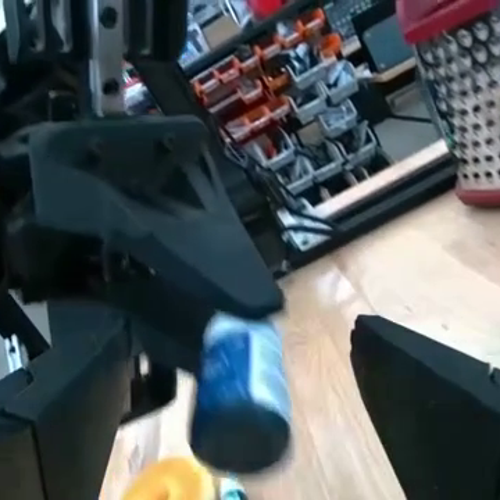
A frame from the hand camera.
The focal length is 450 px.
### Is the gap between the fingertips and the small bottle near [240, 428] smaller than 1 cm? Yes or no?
No

